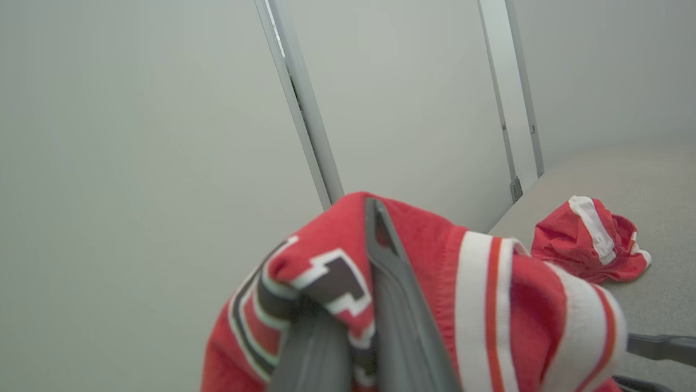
The camera is separated from pixel [447, 50] by 111.8 cm.
Looking through the camera, pixel [482, 197] is about 129.5 cm away.
Looking at pixel [413, 40] and pixel [588, 67], what sits nearer the lens is pixel [413, 40].
